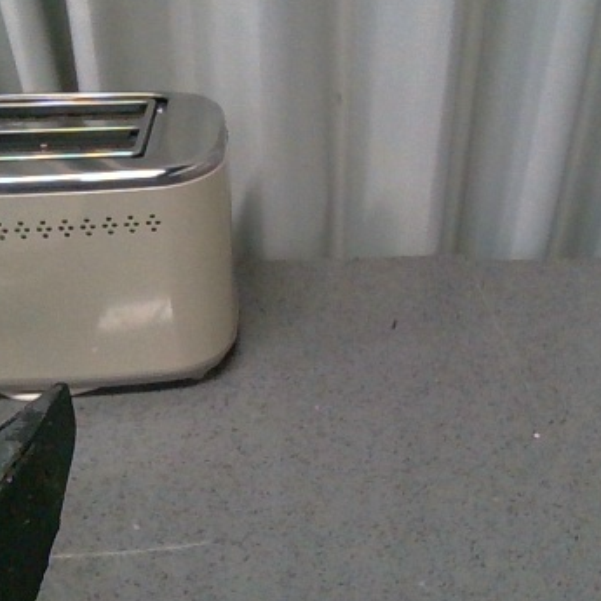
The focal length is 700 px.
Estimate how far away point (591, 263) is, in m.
0.675
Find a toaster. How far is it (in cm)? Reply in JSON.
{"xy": [40, 234], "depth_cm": 43.1}
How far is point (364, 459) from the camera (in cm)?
45.9
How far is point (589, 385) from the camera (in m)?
0.519
